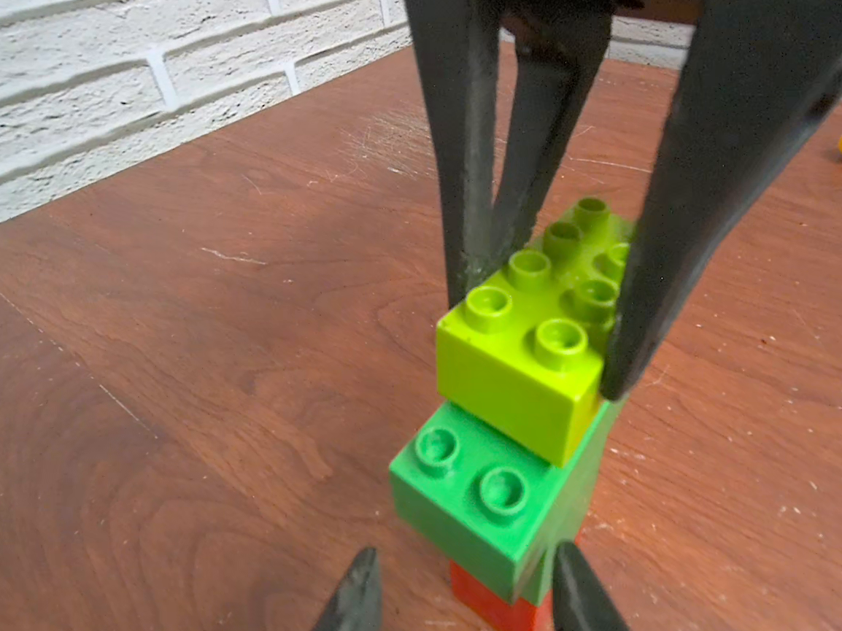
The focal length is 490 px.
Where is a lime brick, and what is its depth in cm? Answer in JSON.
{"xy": [522, 338], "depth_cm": 9.3}
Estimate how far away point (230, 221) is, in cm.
35.9
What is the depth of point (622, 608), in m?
0.166
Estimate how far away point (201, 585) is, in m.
0.177
